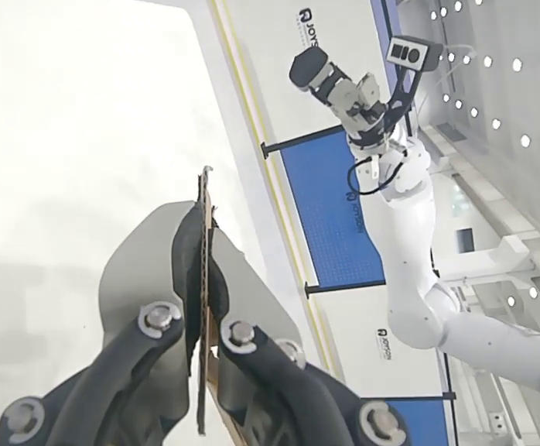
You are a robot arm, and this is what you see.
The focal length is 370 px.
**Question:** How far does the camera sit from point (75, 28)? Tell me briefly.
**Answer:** Close to 0.367 meters.

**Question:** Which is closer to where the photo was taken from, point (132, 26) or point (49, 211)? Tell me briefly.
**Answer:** Point (49, 211), I think.

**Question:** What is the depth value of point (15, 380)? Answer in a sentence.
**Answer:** Its depth is about 0.232 meters.

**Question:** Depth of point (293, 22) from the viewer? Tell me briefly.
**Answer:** Approximately 2.954 meters.

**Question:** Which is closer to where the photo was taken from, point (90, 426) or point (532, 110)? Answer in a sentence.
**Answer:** Pretty sure it's point (90, 426).

